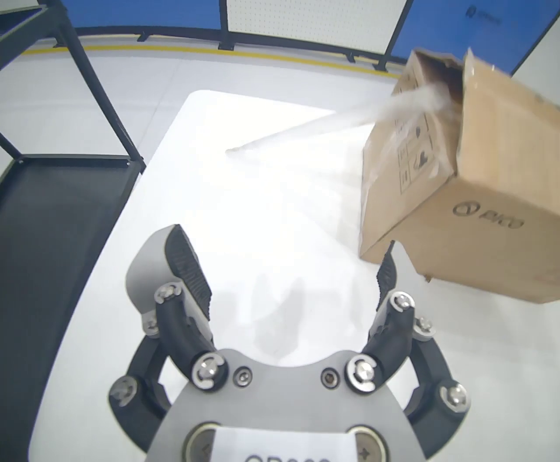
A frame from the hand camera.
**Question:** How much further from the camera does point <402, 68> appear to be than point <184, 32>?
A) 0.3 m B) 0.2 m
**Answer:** A)

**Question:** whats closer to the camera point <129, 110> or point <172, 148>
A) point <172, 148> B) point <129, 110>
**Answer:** A)

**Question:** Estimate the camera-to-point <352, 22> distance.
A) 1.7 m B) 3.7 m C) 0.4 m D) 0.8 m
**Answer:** A)

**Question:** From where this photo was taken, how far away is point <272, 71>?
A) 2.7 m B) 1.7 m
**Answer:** B)

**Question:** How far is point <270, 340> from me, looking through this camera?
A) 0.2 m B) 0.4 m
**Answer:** A)

